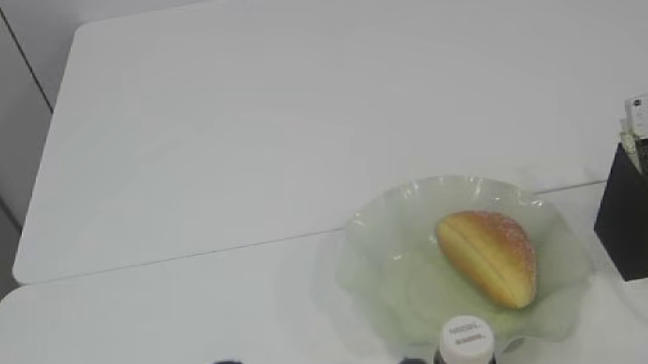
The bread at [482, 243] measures 0.064 metres across.
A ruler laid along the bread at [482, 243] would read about 0.102 metres.
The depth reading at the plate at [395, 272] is 0.620 metres.
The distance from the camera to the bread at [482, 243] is 0.566 metres.
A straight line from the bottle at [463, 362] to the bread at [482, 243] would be 0.214 metres long.
